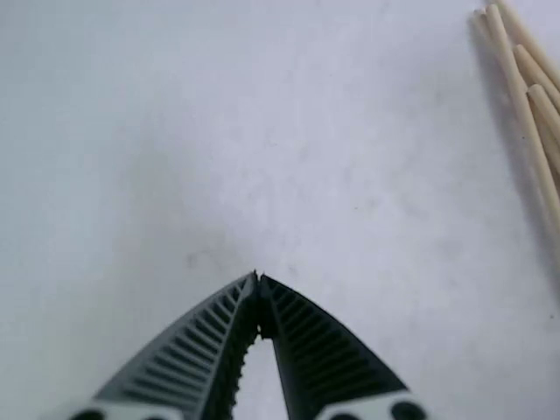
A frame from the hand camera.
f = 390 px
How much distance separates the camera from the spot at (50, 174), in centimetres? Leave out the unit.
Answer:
23.0
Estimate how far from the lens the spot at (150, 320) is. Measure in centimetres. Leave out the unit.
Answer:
19.1
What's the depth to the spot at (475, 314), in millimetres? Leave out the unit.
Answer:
161
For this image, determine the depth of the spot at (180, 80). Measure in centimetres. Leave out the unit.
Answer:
22.7
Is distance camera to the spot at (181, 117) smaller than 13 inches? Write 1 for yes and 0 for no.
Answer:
1
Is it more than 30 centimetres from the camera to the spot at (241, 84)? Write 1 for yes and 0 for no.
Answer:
0
